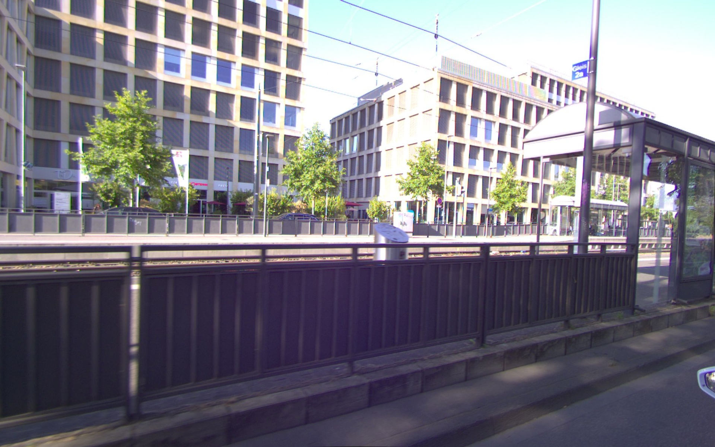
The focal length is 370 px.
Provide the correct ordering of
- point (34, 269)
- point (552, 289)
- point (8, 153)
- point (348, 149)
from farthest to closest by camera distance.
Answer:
point (348, 149) > point (8, 153) > point (34, 269) > point (552, 289)

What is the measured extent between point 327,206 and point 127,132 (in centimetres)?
1936

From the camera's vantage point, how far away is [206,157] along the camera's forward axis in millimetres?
42596

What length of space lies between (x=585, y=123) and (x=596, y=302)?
7.16 ft

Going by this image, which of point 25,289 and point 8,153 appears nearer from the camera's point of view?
point 25,289

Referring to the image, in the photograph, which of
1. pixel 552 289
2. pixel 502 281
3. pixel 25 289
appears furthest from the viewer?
pixel 25 289

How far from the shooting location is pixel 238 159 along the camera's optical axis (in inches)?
1763

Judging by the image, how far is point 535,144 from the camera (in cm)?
623

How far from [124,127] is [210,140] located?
64.8ft

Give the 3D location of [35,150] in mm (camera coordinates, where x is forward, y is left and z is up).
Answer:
(35148, 31171, 6972)

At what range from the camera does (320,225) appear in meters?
19.0

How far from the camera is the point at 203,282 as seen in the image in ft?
17.3

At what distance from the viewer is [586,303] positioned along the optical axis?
4.47 m

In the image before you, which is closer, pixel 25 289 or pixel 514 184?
pixel 25 289

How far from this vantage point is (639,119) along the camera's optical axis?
196 inches

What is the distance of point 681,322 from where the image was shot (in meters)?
5.34

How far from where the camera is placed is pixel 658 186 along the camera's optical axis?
5384mm

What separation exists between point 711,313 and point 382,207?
40280 mm

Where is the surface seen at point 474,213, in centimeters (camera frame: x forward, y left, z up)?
(5028, -1569, 166)

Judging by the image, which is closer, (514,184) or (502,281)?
(502,281)

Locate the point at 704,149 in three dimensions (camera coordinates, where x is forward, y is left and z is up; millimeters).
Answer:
(6097, -5715, 1220)

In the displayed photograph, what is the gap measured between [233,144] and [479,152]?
32.1 m

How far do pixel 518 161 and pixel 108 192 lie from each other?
50564mm
